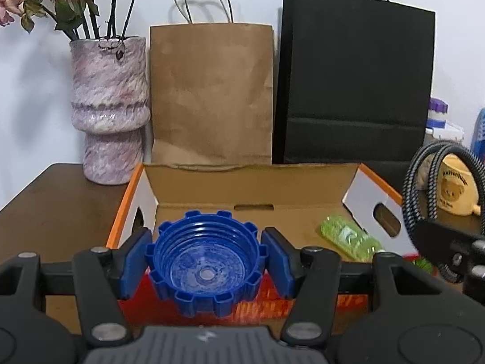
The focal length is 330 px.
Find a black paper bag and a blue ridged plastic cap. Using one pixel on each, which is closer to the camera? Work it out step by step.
Black paper bag: pixel (354, 56), depth: about 46.3 cm
Blue ridged plastic cap: pixel (205, 260), depth: about 14.4 cm
Compare the depths: 14.4 < 46.3
Closer to the camera: blue ridged plastic cap
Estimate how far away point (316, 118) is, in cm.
49.5
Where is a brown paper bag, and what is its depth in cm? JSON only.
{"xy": [210, 73], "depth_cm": 53.1}
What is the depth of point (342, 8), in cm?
44.4
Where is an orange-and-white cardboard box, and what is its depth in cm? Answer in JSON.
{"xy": [288, 198], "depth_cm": 48.5}
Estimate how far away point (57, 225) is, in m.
0.420
